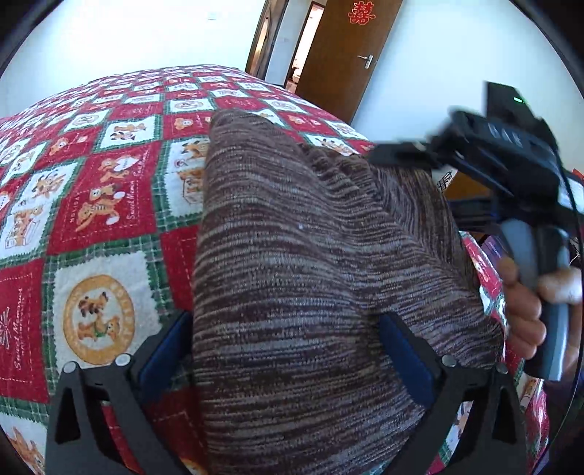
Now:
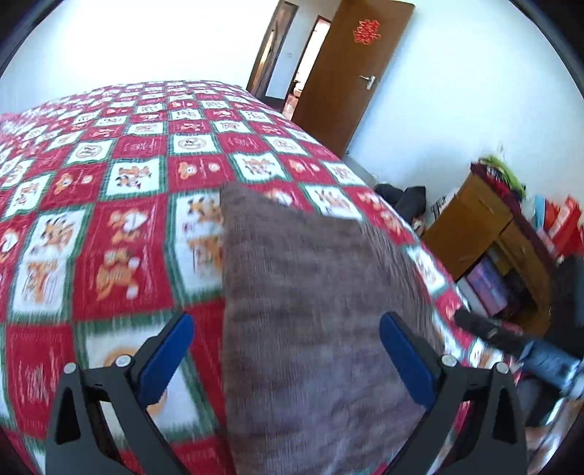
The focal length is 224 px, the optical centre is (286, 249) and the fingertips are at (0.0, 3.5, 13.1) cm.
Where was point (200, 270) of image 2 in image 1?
[190, 195]
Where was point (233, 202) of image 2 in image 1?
[218, 124]
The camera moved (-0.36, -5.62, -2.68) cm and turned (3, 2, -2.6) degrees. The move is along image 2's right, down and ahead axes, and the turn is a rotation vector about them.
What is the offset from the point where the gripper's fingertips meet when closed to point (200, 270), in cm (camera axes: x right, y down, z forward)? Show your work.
Match in image 1: (190, 195)
Lens distortion: too large to triangulate
Depth ≈ 18.7 cm
Right of the camera ≈ -7.5 cm
Down from the camera ≈ 1.9 cm
Offset = (right, down, depth) - fingertips = (-7.5, 1.9, 18.7) - (0.0, 3.5, 13.1) = (-7.5, -1.6, 5.6) cm
Is that point where the fingertips would close? no
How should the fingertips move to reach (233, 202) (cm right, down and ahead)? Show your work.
Match in image 1: (218, 124)
Lens distortion: too large to triangulate
Depth ≈ 19.7 cm
Right of the camera ≈ -4.8 cm
Down from the camera ≈ -4.3 cm
Offset = (right, down, depth) - fingertips = (-4.8, -4.3, 19.7) - (0.0, 3.5, 13.1) = (-4.8, -7.8, 6.6) cm
Is that point where the fingertips would close? no
